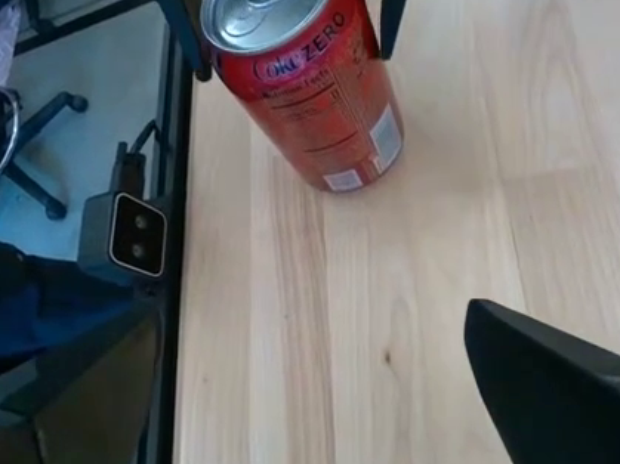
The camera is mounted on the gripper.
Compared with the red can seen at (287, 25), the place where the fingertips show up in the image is lower.
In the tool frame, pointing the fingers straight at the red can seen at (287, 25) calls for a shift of 0.5 cm left and 6.8 cm up.
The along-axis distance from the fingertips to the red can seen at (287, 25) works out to 8.7 cm.
